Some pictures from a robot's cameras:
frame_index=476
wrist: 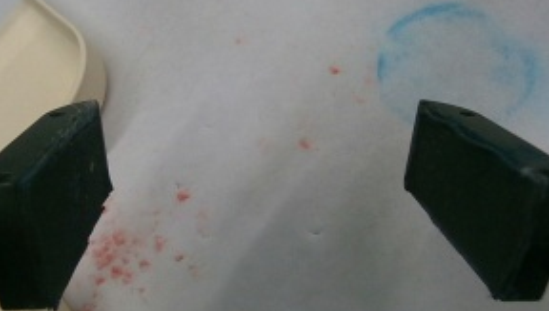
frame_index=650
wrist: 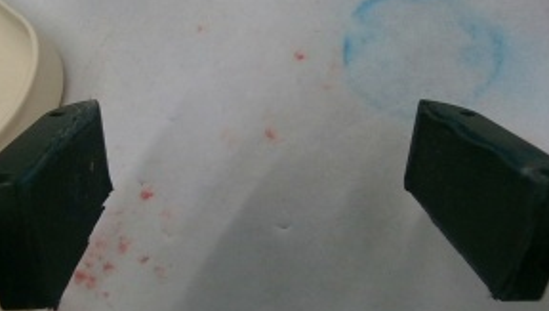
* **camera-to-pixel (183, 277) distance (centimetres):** 12.3
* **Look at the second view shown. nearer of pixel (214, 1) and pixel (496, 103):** pixel (496, 103)
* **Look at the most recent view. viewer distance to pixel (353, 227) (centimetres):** 11.8
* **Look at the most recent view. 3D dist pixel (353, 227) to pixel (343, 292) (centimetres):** 1.8
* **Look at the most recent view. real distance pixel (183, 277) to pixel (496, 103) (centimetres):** 10.3
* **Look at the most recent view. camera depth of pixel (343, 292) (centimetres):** 11.3
